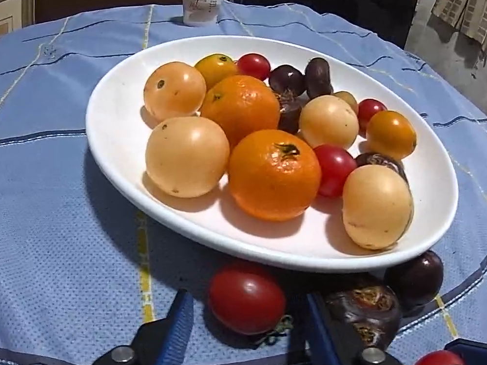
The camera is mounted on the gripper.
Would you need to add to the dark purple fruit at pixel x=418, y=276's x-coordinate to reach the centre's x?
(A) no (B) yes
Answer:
(A) no
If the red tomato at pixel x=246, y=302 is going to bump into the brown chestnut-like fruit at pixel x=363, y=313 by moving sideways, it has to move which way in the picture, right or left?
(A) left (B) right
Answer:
(B) right
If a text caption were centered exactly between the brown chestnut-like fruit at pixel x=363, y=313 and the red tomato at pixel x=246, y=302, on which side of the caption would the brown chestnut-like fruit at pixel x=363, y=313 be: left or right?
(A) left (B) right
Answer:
(B) right
